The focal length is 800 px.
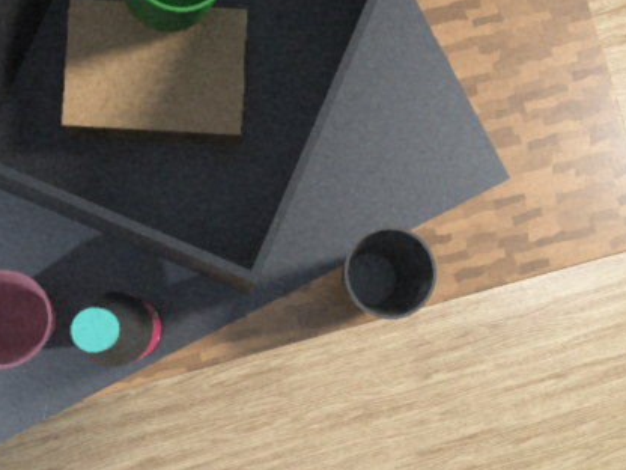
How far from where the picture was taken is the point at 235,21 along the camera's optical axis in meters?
0.758

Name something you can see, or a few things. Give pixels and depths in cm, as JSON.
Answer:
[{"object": "cup", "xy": [388, 273], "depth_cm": 79.7}, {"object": "box", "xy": [154, 77], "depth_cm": 74.4}, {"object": "bottle", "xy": [119, 329], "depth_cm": 56.3}]

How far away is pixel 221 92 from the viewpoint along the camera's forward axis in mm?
749

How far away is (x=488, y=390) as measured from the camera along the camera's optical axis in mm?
1712

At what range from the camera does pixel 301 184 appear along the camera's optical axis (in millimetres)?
802

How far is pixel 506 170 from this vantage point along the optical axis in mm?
827

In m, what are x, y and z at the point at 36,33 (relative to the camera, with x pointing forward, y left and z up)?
(0.786, 0.273, 0.198)

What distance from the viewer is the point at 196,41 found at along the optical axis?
0.752m

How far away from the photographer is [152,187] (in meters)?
0.782

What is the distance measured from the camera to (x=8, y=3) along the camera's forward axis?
2.283ft
